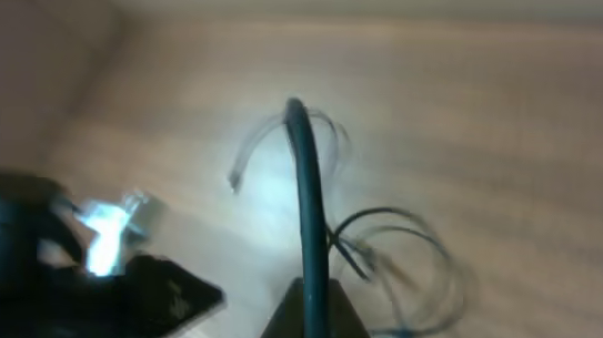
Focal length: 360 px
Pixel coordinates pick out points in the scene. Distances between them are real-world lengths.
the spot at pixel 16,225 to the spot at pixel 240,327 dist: 12.5 inches
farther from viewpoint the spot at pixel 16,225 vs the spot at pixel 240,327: the spot at pixel 240,327
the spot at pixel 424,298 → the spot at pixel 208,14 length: 25.6 inches
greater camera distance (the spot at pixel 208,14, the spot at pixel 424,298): the spot at pixel 208,14
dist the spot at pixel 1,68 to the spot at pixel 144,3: 11.5 inches
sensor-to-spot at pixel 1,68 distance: 27.4 inches
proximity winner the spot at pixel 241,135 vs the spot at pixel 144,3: the spot at pixel 241,135
